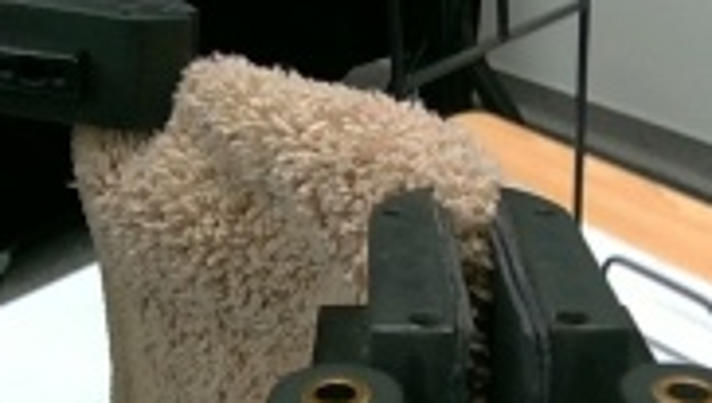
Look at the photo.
the point at (x=553, y=224) camera distance (centimeters) = 10.0
less depth (the point at (x=311, y=236) vs the point at (x=490, y=201)) = point at (x=490, y=201)
depth at the point at (x=694, y=44) (centimeters) = 154.6
